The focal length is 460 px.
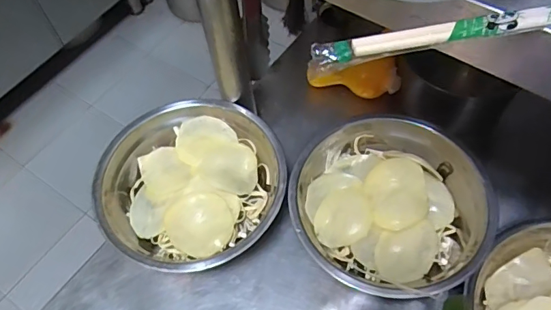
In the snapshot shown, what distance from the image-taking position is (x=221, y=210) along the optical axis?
0.460 meters

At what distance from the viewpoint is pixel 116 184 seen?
0.502 metres

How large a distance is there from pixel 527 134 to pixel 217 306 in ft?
1.340

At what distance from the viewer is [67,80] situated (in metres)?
1.556

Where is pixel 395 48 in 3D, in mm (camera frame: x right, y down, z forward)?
(61, -54, 235)

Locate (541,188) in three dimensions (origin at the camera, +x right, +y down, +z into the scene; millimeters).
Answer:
(296, 37, 515)

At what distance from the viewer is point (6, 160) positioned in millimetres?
1491

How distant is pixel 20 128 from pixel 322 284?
138.7 centimetres

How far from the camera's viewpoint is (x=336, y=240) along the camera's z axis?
0.452 meters

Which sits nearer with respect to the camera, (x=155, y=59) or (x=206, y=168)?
(x=206, y=168)

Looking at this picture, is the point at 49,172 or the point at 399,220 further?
the point at 49,172

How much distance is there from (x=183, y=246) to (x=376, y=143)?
0.789ft

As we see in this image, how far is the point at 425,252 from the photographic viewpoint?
1.456 feet

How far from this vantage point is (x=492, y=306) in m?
0.411

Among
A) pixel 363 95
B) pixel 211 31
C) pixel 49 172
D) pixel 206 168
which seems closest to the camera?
pixel 211 31

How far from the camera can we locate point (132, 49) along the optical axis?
4.986 ft

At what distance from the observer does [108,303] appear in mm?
465

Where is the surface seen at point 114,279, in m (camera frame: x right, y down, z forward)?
(-0.168, 0.130, 0.481)

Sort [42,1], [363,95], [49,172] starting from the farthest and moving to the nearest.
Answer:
[49,172]
[42,1]
[363,95]

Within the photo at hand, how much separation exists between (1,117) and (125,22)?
515 mm

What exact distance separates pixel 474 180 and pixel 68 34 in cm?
143.8

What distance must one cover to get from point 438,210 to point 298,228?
14.6 centimetres

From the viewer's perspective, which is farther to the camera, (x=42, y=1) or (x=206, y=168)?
(x=42, y=1)
